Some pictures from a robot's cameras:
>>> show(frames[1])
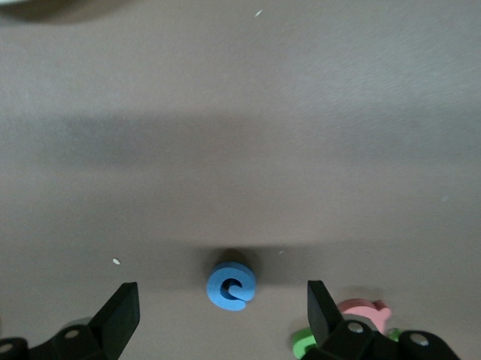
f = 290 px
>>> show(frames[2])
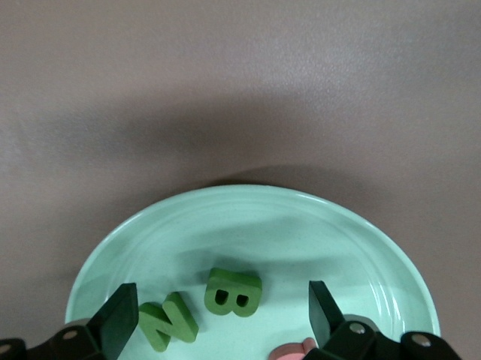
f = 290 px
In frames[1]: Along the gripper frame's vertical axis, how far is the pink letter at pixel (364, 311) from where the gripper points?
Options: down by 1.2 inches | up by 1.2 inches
down by 1.2 inches
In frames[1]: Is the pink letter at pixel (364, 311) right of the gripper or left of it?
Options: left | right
right
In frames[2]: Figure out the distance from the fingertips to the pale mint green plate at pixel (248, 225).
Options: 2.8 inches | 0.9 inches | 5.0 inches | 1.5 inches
1.5 inches
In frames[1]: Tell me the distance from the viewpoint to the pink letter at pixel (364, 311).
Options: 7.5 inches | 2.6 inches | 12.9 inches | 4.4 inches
7.5 inches
